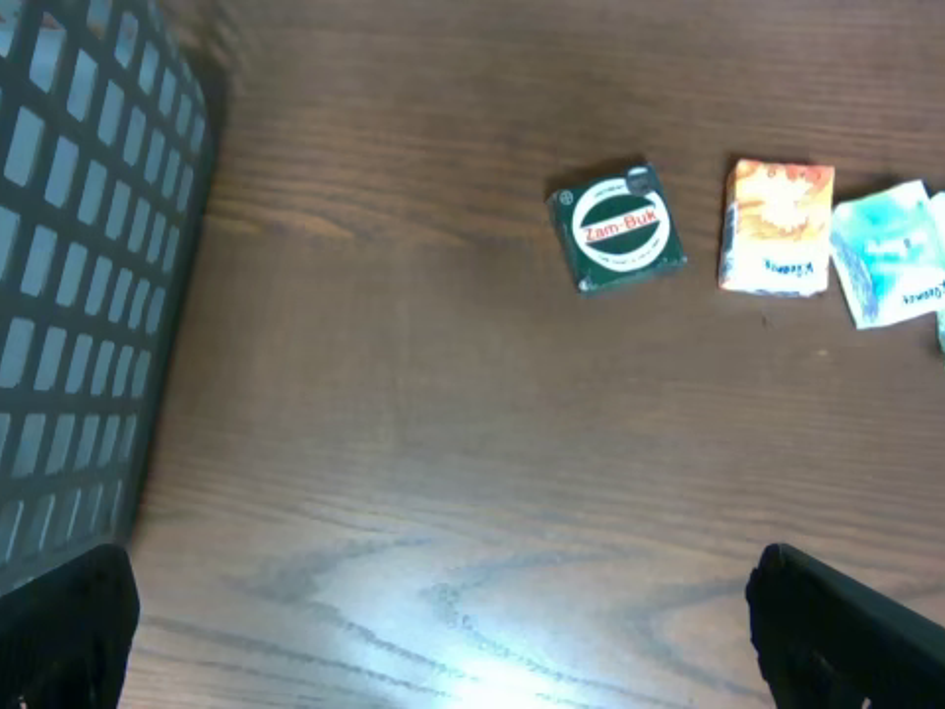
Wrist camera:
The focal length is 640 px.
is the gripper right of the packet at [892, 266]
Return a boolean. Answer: False
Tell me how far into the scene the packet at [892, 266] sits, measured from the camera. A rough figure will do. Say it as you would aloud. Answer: Thirty-five centimetres.
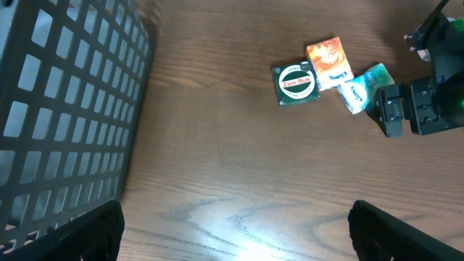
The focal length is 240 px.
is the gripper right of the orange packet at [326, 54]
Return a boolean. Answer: False
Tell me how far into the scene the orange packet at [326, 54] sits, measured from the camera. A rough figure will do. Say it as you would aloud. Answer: Thirty-seven centimetres.
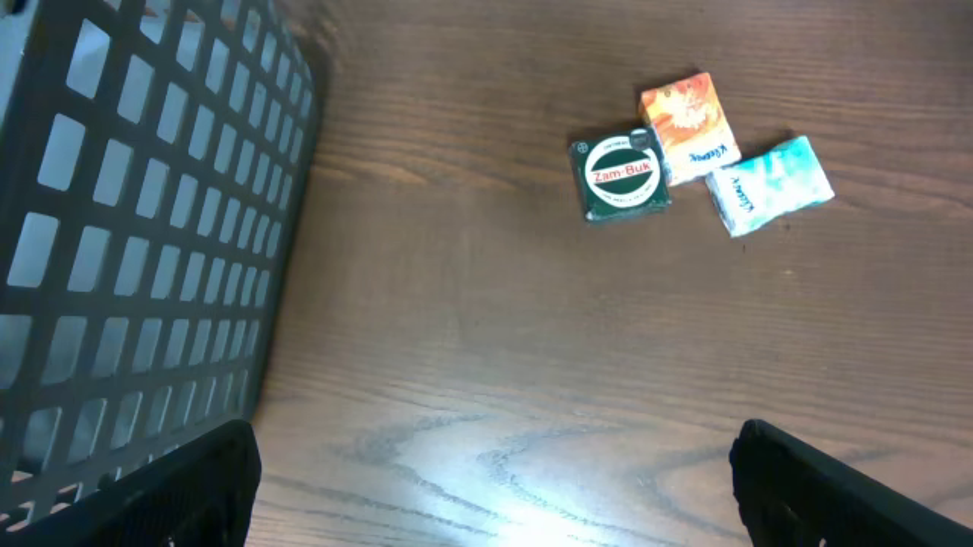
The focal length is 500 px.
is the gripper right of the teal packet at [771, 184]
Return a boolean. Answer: False
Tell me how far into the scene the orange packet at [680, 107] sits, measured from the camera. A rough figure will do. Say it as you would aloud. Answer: Thirty-seven centimetres.
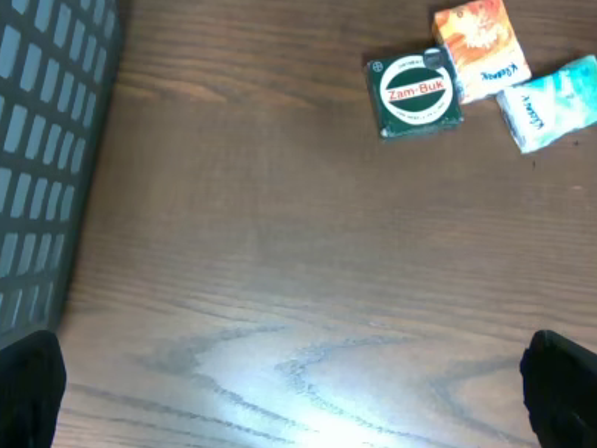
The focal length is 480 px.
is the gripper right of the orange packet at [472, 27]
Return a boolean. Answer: False
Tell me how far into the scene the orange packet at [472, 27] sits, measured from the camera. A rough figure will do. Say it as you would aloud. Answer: Thirty-seven centimetres.
